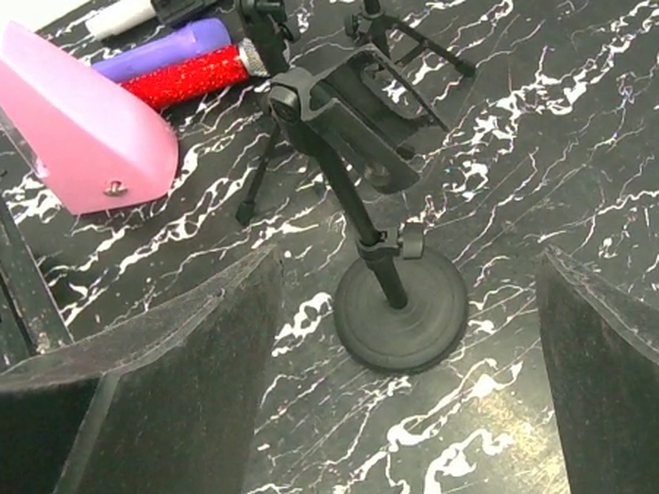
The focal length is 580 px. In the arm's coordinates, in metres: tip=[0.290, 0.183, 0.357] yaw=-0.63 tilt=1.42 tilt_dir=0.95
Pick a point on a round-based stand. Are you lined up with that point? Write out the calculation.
Round-based stand: pixel (390, 339)
Where the gripper would land, going straight down: (454, 441)
Gap right in the image ≈ -0.048 m
Gap up in the image ≈ 0.074 m
Image right, in the arm's axes = (cos(yaw), sin(yaw)) = (cos(-0.63), sin(-0.63)) = (0.808, -0.589)
Image up, in the arm's axes = (-sin(yaw), cos(yaw)) = (0.589, 0.808)
Move = gap right × image right + gap up × image up = -0.048 × (0.808, -0.589) + 0.074 × (0.589, 0.808) = (0.005, 0.088) m
Target = tip + move = (0.290, 0.183) + (0.005, 0.088) = (0.295, 0.271) m
Length of the move = √(0.005² + 0.088²) = 0.088 m
Lined up (within 0.02 m)? 0.088 ≥ 0.02, so no
